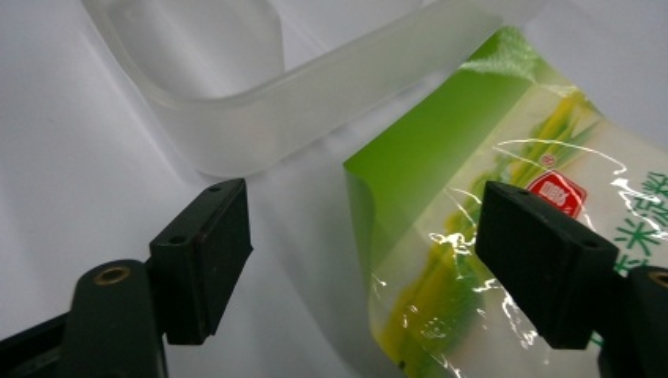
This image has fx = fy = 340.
What distance separates pixel [90, 260] from the camera in cm? Just the number.
=> 11.7
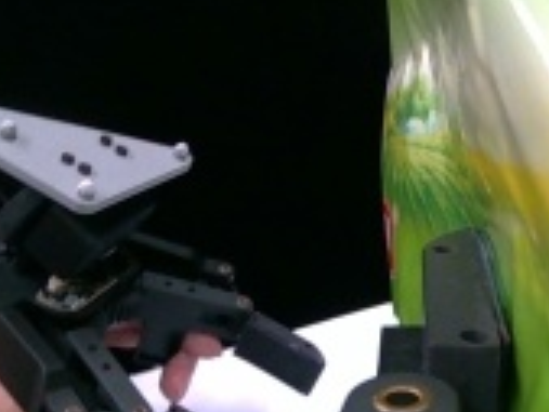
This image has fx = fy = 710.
What distance separates pixel [306, 332] from the camera in cm? Just the number.
=> 45.5
